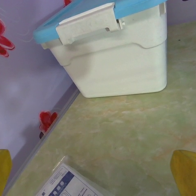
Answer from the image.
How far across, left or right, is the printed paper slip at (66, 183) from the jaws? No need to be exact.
3 cm to the left
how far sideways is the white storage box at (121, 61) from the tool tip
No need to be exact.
5 cm to the right
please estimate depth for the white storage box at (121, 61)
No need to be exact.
28 cm
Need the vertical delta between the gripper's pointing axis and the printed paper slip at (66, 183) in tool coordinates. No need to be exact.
14 cm down
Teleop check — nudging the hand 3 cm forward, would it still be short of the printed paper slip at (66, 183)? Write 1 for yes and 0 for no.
1
